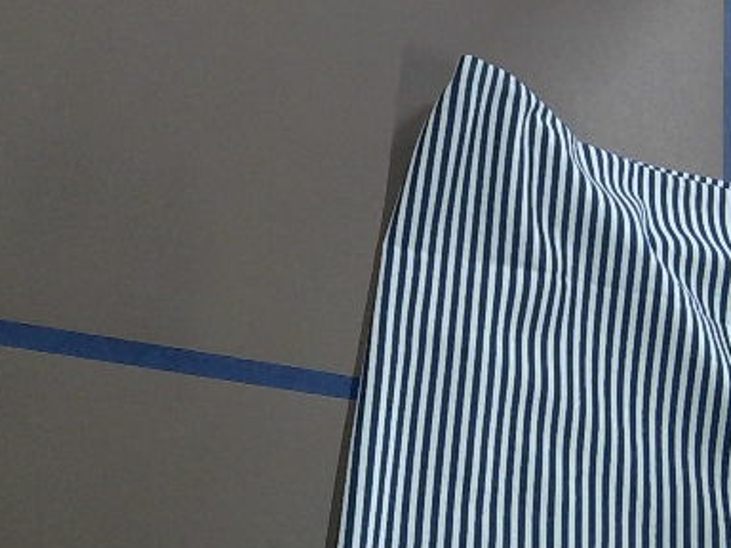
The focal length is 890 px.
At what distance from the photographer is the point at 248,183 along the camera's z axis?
0.391 meters

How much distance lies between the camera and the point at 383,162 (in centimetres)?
40.5

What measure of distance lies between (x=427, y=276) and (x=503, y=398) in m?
0.063

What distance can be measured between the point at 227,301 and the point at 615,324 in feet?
0.567

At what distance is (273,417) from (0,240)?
13.0cm

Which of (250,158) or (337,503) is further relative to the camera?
(250,158)

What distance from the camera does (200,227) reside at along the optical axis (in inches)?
15.04

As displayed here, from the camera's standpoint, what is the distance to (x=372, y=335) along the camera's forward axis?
1.238ft

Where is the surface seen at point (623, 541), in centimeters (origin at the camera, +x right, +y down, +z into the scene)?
(11.0, 11.4, 36.9)

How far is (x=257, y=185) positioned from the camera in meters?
0.392

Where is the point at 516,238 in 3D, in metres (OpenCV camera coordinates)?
(0.068, -0.016, 0.396)

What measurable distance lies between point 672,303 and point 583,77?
0.406ft

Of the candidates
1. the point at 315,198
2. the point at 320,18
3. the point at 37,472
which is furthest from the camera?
the point at 320,18

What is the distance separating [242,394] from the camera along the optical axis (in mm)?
363

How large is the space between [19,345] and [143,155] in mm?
94

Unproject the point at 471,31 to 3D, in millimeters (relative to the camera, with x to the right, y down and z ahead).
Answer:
(52, -118, 434)

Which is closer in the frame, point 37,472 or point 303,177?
point 37,472

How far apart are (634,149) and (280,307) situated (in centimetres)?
19.2

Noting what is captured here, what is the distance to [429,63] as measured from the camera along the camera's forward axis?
0.425m

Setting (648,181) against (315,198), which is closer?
(315,198)

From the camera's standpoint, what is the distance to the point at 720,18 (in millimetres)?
462

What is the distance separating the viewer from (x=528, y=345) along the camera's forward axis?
38.7 centimetres

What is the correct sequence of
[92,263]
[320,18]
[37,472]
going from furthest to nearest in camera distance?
[320,18]
[92,263]
[37,472]
